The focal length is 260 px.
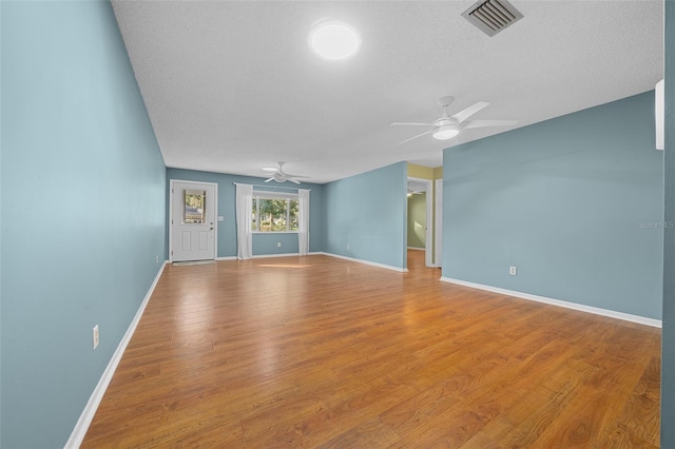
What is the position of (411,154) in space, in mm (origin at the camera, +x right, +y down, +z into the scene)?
(1450, -1368, 5113)

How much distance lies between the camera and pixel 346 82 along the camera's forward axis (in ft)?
8.22

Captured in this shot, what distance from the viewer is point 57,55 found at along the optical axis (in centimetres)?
99

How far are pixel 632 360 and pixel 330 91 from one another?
11.1 feet

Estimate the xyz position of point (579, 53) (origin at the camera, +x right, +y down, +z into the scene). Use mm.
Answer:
(1931, -1367, 2092)

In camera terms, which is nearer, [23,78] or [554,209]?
[23,78]

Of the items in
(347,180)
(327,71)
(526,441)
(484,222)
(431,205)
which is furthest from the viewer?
(347,180)

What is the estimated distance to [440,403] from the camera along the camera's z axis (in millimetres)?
1491

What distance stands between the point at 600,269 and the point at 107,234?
465cm

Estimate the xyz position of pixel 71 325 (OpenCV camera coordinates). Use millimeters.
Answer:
(-1158, 438, 1140)

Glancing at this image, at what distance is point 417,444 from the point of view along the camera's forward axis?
121 cm

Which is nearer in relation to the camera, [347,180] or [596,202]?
[596,202]

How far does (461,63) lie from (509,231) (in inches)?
101

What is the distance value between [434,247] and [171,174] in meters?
6.68

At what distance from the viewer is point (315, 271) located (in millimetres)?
5609

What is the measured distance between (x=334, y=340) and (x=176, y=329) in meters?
1.49

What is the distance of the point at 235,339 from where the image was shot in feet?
7.37

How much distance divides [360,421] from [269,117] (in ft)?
10.7

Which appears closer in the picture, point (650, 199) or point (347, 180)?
point (650, 199)

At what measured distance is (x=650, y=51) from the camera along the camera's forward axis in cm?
206

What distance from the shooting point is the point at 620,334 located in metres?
2.45

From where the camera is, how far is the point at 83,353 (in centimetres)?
127

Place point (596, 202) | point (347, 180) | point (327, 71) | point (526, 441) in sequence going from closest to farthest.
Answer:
1. point (526, 441)
2. point (327, 71)
3. point (596, 202)
4. point (347, 180)
